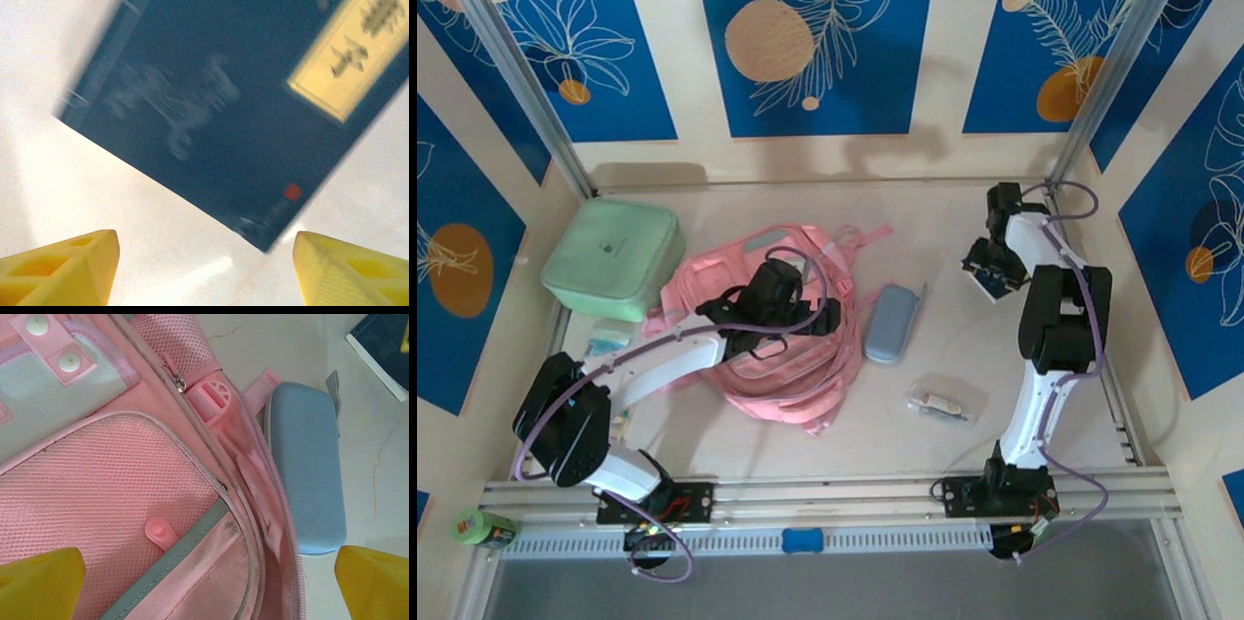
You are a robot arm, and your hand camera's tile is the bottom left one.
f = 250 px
The left-right offset of the case at (307, 480) with respect to the end effector is 0.092 metres to the right.
The case at (307, 480) lies ahead of the gripper tips, along the gripper axis, by 0.135 metres.
